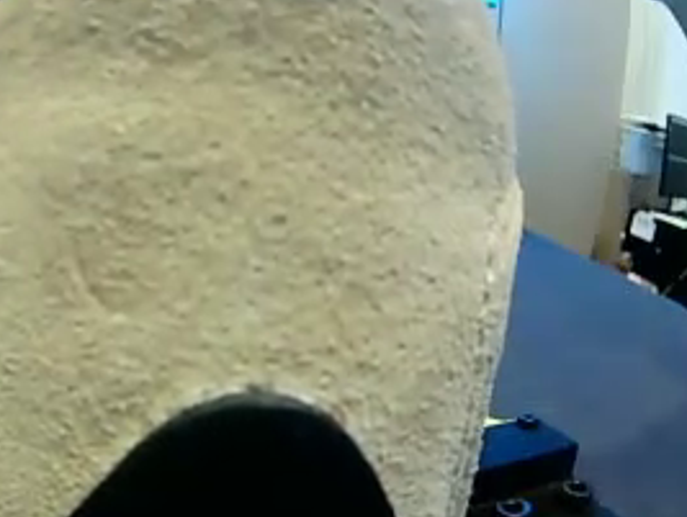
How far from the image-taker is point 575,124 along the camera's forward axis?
2526 millimetres

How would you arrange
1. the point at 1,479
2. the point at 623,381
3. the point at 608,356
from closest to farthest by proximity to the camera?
the point at 1,479 → the point at 623,381 → the point at 608,356

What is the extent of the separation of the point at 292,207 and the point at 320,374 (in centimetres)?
1.7

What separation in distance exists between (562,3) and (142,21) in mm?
2784

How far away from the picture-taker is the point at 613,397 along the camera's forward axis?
0.705 ft

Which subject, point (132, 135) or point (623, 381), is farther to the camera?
point (623, 381)

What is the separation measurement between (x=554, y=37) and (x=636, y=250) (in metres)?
1.053

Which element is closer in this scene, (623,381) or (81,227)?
(81,227)

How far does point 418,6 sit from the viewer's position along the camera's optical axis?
0.057 metres

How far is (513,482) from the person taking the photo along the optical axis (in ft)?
0.259

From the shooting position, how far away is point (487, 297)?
0.063m

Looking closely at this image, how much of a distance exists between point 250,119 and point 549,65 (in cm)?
270.6

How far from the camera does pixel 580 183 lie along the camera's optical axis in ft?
8.669

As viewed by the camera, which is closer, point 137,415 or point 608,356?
point 137,415

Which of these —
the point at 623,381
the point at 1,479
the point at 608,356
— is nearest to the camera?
the point at 1,479

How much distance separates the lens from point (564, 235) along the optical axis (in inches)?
107.06

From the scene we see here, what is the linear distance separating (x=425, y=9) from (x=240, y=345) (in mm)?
42

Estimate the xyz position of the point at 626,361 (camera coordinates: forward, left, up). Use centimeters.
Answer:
(25.2, -15.0, -5.6)

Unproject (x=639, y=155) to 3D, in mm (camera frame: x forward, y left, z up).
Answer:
(2596, -1635, 466)

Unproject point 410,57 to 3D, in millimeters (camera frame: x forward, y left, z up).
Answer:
(57, -8, 21)

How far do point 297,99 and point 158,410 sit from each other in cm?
3.3

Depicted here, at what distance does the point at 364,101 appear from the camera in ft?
0.181

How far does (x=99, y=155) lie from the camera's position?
0.156ft
